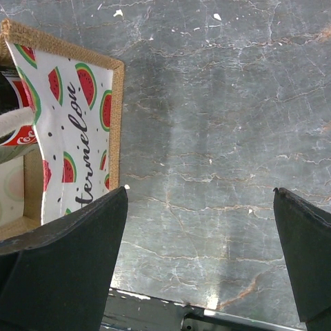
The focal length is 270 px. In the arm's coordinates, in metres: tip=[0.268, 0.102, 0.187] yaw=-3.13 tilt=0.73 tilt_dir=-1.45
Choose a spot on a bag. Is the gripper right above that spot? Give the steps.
Bag: at (65, 132)
Going straight down, the gripper lands at: (213, 156)
Error right in the picture ~ -0.114 m
Error up in the picture ~ 0.032 m
Picture right, in the arm's axes = (cos(yaw), sin(yaw)) = (cos(-3.13), sin(-3.13)) = (-1.000, -0.012)
Picture up, in the arm's axes = (-sin(yaw), cos(yaw)) = (0.012, -1.000)
Move = error right * picture right + error up * picture up = -0.114 * (-1.000, -0.012) + 0.032 * (0.012, -1.000) = (0.114, -0.031) m
New position = tip + move = (0.268, 0.102) + (0.114, -0.031) = (0.382, 0.071) m
Length of the move = sqrt(0.114**2 + (-0.031)**2) = 0.118 m
Lined up (within 0.02 m)? 0.118 >= 0.02, so no
